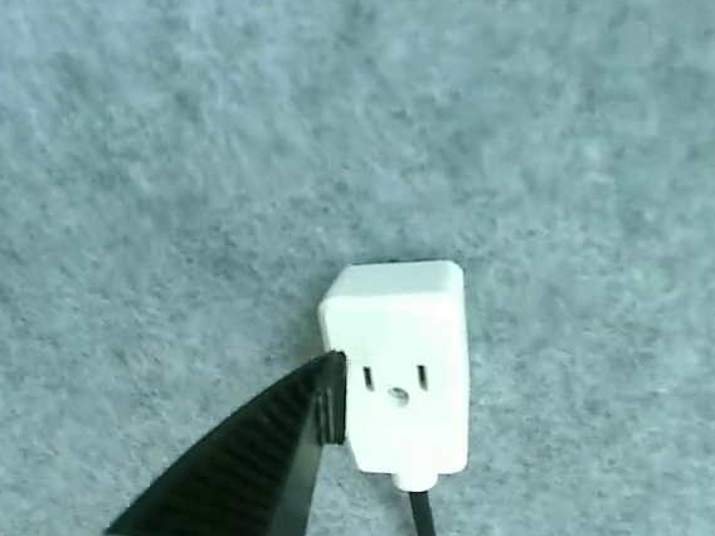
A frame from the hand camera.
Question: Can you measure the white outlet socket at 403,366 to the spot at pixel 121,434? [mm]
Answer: approximately 98 mm

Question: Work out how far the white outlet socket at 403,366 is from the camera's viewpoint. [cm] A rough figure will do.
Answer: approximately 12 cm

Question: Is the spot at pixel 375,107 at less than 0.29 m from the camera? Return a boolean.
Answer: true

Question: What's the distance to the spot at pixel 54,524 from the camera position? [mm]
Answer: approximately 187 mm

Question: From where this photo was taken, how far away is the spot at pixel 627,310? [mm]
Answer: approximately 128 mm

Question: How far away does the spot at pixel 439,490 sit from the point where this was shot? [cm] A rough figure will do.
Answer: approximately 16 cm

